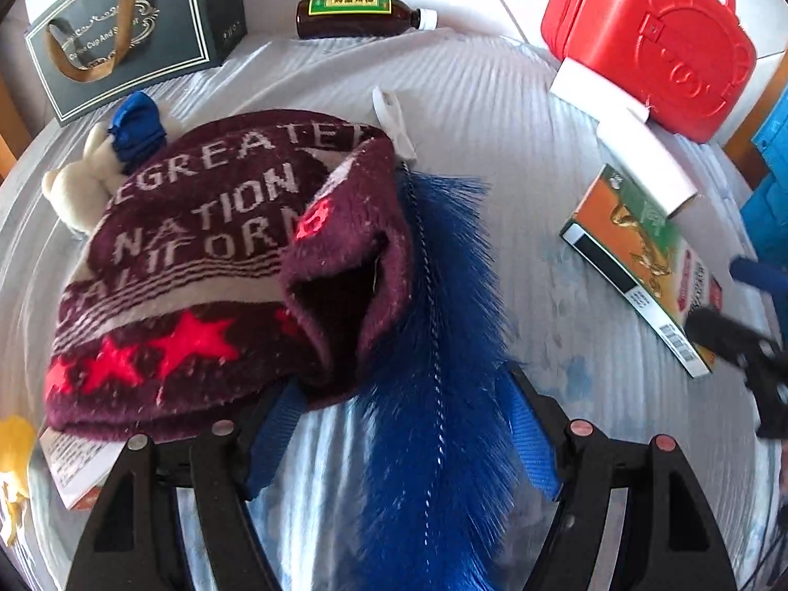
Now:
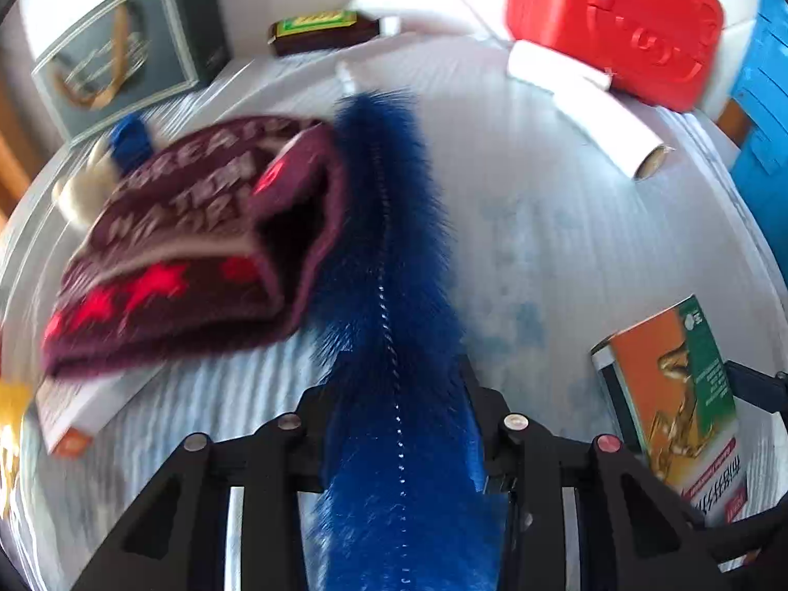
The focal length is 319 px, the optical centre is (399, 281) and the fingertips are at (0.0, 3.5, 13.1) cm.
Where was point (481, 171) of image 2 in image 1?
[536, 204]
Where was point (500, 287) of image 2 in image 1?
[555, 339]
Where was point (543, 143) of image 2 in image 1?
[588, 174]
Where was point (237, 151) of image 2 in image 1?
[277, 159]
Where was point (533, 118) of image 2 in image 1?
[577, 144]
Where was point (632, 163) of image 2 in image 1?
[669, 207]
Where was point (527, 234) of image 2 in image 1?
[578, 278]
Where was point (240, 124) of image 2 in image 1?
[275, 122]
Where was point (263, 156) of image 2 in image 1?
[309, 170]
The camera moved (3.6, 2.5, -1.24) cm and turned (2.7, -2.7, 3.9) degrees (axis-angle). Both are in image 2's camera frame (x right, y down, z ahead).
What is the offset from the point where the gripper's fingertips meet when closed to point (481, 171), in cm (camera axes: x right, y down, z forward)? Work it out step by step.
Match in image 1: (536, 204)
Lens distortion: too large to triangulate
Estimated depth ≈ 18.5 cm
Right of the camera ≈ 5.2 cm
Down from the camera ≈ -6.8 cm
Offset = (right, down, depth) - fingertips = (5.2, -6.8, 18.5) - (0.0, 3.5, 13.1) = (5.2, -10.3, 5.4) cm
Between the fingers? no
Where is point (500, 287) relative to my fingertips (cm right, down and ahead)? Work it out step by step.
Match in image 1: (555, 339)
Lens distortion: too large to triangulate
Estimated depth ≈ 14.4 cm
Right of the camera = (x - centre x) · depth / focal length = (500 - 399) · 14.4 / 319 = 4.6 cm
Down from the camera = (y - centre y) · depth / focal length = (287 - 281) · 14.4 / 319 = 0.3 cm
Offset = (right, down, depth) - fingertips = (4.6, 0.3, 14.4) - (0.0, 3.5, 13.1) = (4.6, -3.2, 1.3) cm
Between the fingers? no
